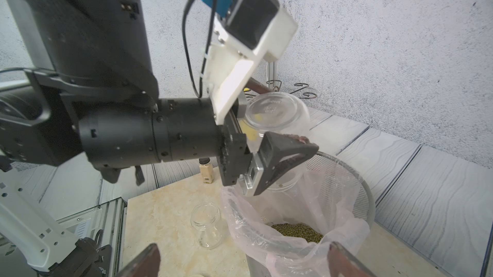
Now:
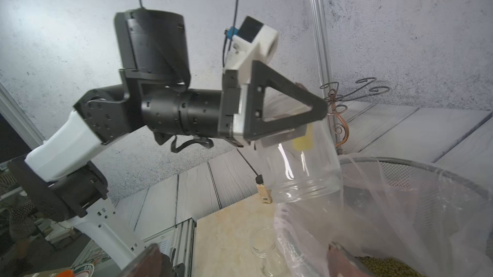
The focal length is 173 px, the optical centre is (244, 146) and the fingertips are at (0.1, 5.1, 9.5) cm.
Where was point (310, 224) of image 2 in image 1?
[249, 197]
